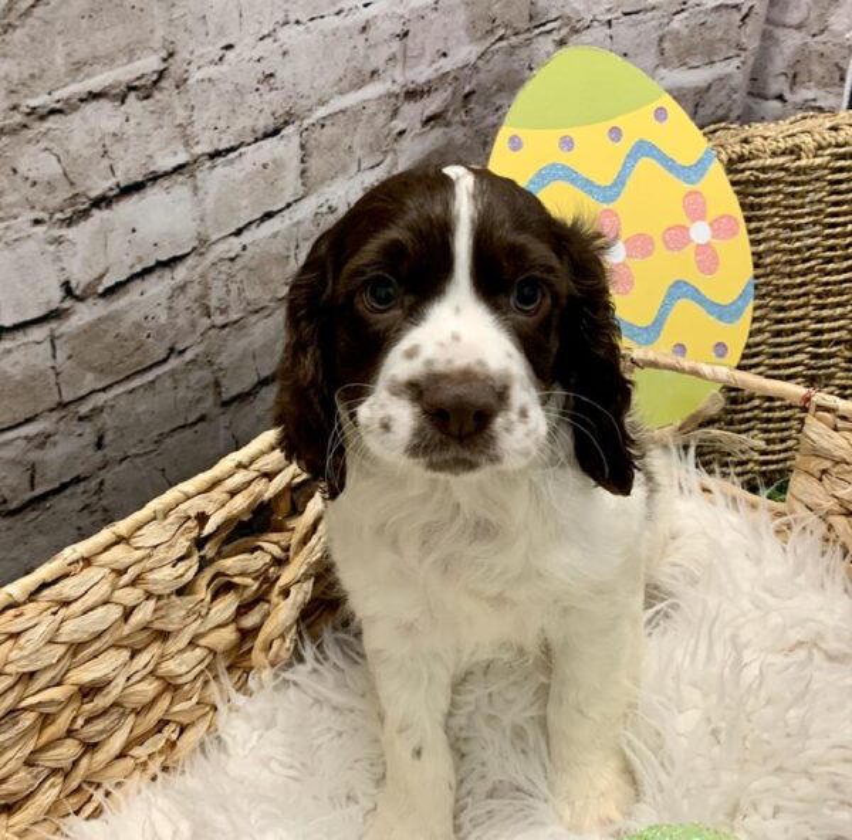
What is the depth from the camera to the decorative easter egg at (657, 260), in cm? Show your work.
Edges: (531, 77), (717, 391)
True span across the view ≈ 24.0 cm
Span in pixels = √((717 - 531)² + (391 - 77)²) = 365 px
Focal length ≈ 950 px
Distance from the camera = focal length × true span / span in pixels = 950 × 24.0 / 365 = 62.5 cm
